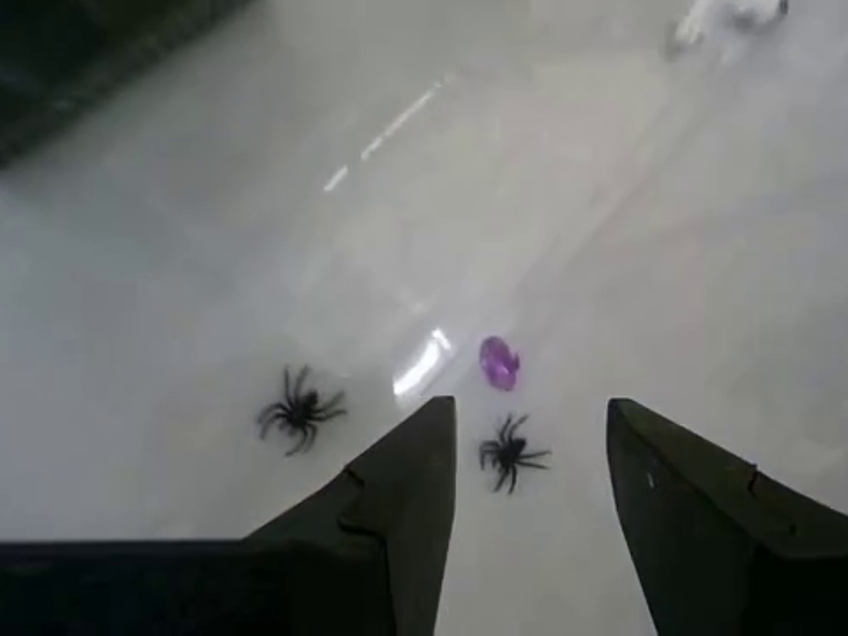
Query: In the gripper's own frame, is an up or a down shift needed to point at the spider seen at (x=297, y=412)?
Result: down
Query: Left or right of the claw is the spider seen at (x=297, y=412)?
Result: left
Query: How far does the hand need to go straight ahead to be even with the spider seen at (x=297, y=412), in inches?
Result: 4.1
